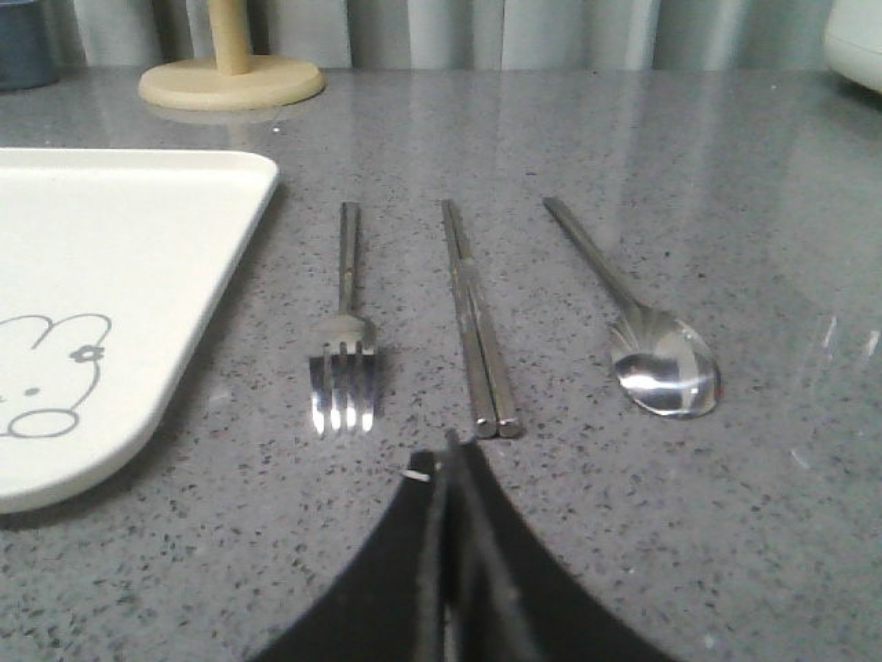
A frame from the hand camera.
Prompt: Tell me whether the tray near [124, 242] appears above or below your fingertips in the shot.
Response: above

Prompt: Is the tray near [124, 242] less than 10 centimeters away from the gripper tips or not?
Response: no

